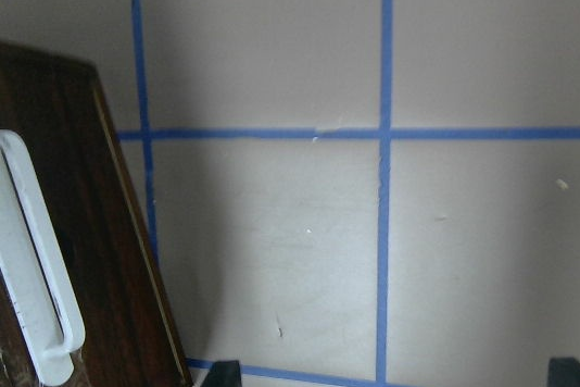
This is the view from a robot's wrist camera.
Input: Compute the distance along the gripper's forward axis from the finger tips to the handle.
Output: Approx. 193mm
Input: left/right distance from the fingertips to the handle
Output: Left by 243mm
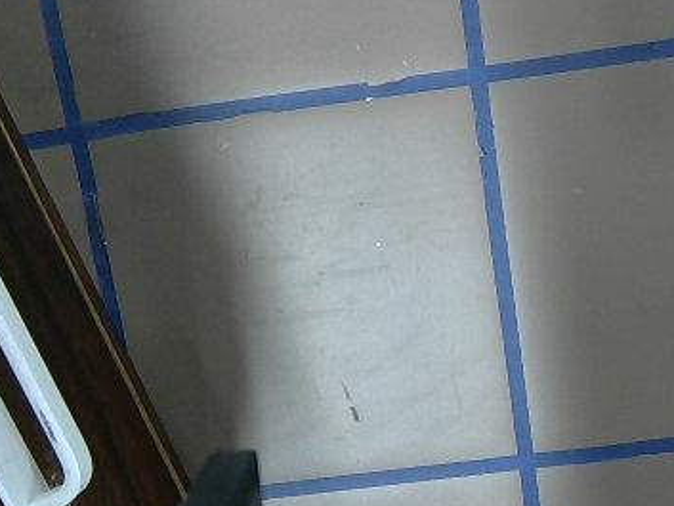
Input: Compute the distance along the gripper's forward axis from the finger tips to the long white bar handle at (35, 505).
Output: Approx. 196mm
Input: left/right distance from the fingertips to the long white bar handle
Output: Left by 198mm
